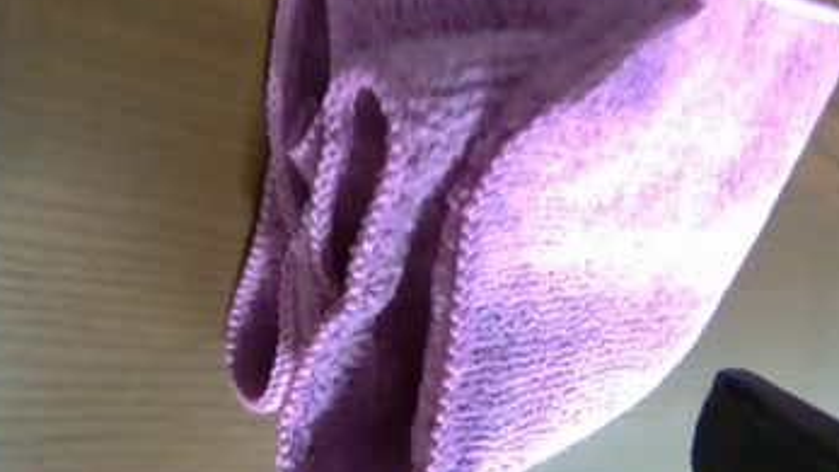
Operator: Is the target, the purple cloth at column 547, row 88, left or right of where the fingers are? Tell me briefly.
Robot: Right, that's it.
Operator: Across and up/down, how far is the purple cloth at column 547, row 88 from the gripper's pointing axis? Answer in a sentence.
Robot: It's 36 mm right and 23 mm up in the gripper's frame.
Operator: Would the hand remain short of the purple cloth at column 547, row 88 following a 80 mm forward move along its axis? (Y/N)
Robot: N.
